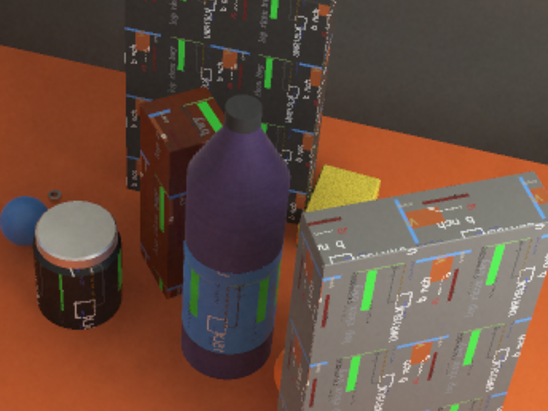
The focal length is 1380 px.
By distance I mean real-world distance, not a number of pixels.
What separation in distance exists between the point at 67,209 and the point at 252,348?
21.7 cm

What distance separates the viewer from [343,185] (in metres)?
1.457

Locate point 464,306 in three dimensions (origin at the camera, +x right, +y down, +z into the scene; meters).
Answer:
(0.146, 0.078, 1.059)

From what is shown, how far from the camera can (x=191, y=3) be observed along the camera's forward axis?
127.9 centimetres

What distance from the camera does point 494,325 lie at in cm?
109.2

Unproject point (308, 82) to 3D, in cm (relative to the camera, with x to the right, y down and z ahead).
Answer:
(3.3, -11.7, 131.5)

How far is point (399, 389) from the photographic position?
111.7cm

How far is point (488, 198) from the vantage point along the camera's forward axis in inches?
40.35

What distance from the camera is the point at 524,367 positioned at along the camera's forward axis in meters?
1.350

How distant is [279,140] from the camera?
4.521 ft

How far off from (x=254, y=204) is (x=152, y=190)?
19.4 cm

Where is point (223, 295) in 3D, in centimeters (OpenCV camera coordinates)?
(-4.4, 8.0, 122.6)

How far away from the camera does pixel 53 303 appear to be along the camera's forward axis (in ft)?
4.321

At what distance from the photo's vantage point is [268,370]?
132.7 centimetres
